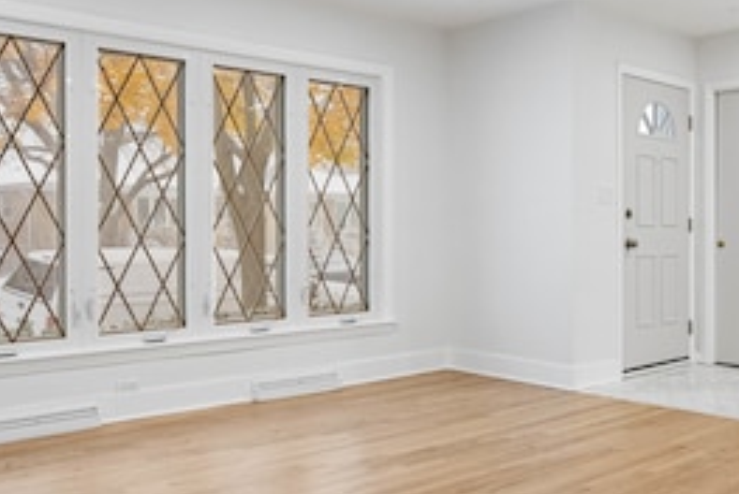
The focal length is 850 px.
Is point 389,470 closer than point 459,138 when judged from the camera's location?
Yes

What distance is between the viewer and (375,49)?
18.5ft

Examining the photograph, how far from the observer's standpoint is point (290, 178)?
17.3 ft

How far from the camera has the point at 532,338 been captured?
5573 mm

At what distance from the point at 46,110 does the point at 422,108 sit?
2.60 m

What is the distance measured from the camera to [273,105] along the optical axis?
525cm

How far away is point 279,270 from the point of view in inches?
208

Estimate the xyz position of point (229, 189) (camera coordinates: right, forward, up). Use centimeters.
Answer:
(-83, 503, 35)

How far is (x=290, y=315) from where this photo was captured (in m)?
5.27

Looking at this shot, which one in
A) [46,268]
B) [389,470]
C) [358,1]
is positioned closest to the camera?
[389,470]

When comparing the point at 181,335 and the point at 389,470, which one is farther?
the point at 181,335

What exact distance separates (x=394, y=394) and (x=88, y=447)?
1885 mm

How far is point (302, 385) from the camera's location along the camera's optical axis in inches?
203

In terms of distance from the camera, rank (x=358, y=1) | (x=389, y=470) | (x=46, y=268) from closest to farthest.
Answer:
(x=389, y=470), (x=46, y=268), (x=358, y=1)

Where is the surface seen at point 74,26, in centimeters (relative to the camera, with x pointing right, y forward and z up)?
(-149, 429, 112)

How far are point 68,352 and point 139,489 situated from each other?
1220mm

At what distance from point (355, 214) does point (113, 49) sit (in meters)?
1.93

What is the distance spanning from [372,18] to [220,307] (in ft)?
7.12

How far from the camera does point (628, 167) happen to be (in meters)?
5.74

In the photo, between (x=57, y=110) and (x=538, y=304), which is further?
(x=538, y=304)

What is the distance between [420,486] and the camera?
3.35 m

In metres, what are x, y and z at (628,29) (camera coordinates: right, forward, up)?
(1.76, 5.69, 1.49)

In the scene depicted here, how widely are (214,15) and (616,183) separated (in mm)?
2790
